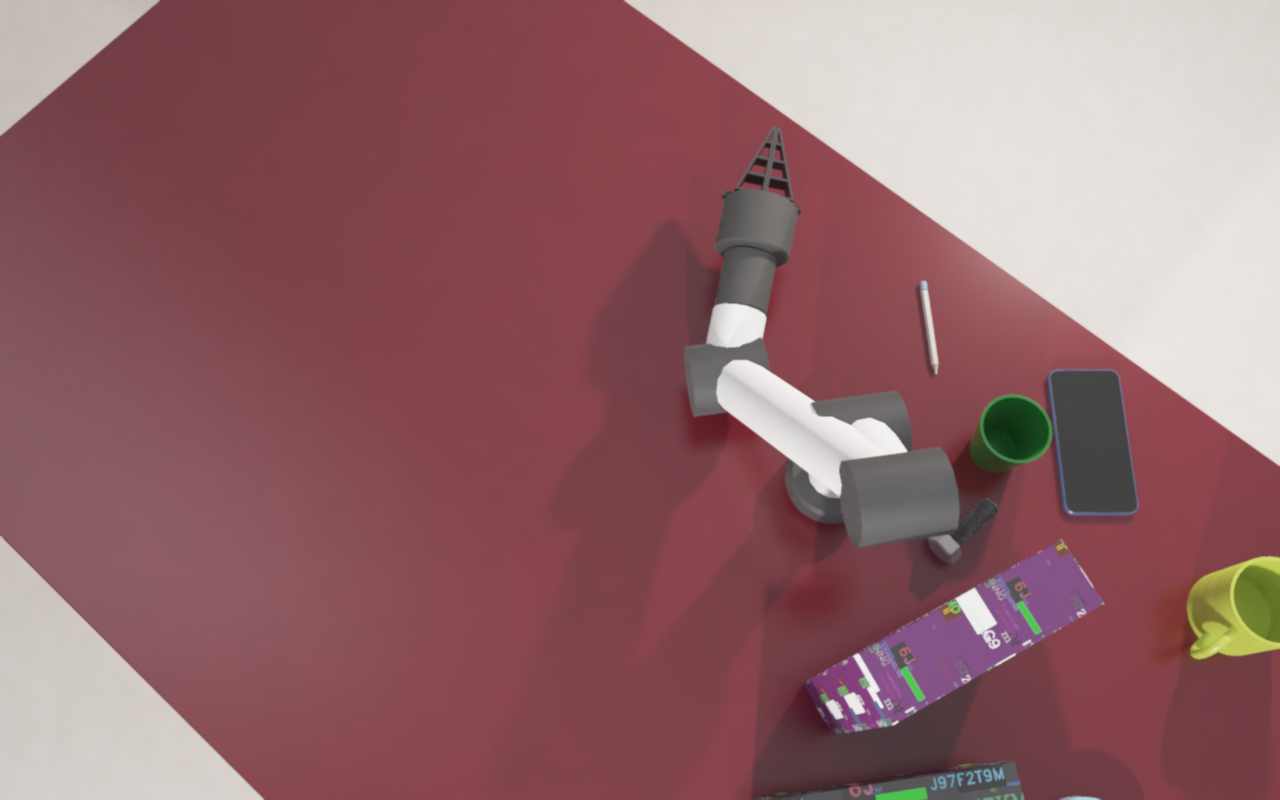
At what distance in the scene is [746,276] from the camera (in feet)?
3.721

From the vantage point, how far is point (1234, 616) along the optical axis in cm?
103.8

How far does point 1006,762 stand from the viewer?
39.01 inches

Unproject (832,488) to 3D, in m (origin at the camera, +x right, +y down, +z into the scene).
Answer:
(0.165, 0.076, 0.945)

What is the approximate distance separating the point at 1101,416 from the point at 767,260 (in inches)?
15.74

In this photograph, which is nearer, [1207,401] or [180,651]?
[180,651]

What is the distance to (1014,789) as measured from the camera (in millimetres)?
979

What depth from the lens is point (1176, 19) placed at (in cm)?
223.9

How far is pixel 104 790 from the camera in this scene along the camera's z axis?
5.863 feet

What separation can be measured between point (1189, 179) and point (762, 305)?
4.582 feet

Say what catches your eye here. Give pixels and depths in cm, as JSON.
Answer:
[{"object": "pencil", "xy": [929, 325], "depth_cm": 121.7}, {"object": "mug", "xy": [1251, 605], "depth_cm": 112.2}]

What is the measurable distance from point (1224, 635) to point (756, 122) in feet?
2.431

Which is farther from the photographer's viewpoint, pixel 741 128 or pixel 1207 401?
pixel 1207 401

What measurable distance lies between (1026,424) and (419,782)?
71.3 cm

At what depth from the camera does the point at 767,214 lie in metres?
1.136

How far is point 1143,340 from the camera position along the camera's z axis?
2.019 metres

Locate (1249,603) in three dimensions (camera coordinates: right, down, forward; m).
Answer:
(0.622, 0.208, 1.123)

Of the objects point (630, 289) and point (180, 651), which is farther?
point (630, 289)
